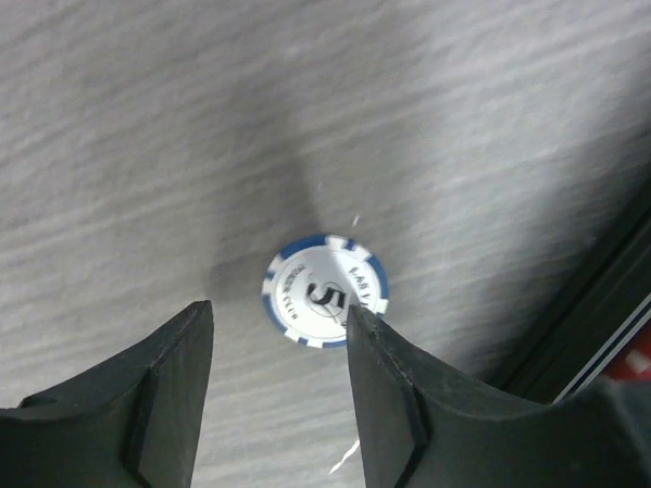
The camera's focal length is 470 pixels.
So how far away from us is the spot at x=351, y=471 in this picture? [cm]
18.4 cm or so.
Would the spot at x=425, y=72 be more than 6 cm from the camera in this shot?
yes
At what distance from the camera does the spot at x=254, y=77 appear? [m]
Somewhere near 0.125 m.
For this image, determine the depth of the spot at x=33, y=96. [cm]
Approximately 12.6 cm.
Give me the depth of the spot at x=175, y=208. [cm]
It's about 13.9 cm away.
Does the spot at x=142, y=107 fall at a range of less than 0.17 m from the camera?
yes
